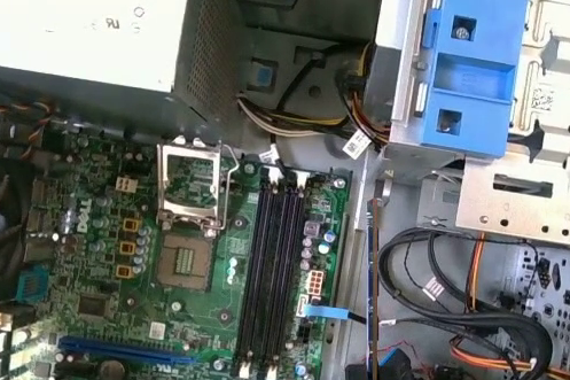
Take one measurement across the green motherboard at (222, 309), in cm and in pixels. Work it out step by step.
Real size ≈ 21.9 cm
Edges: (48, 285), (323, 324)
Size in pixels = √((323 - 48)² + (324 - 285)²) = 278 px
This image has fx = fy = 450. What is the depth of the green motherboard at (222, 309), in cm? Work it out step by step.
Distance from the camera = focal length · real size / size in pixels = 450 · 21.9 / 278 = 35.4 cm
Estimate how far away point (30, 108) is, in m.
0.292
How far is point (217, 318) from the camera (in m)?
0.358
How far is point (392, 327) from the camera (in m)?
0.370
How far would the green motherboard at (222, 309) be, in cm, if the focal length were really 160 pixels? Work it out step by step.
Distance from the camera = focal length · real size / size in pixels = 160 · 21.9 / 278 = 12.6 cm
